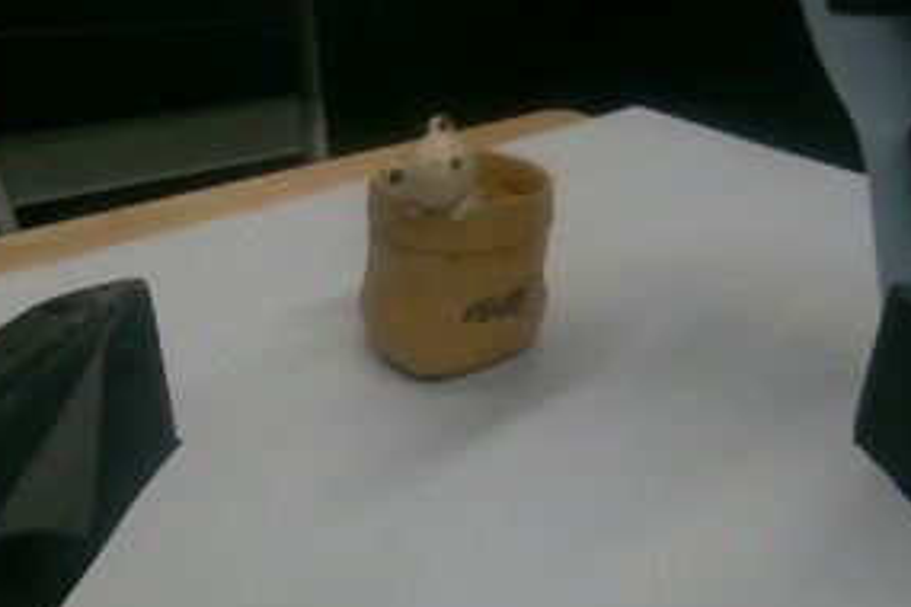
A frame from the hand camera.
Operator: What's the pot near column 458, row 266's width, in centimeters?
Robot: about 7.3cm
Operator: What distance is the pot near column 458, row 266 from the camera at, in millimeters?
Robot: about 268mm
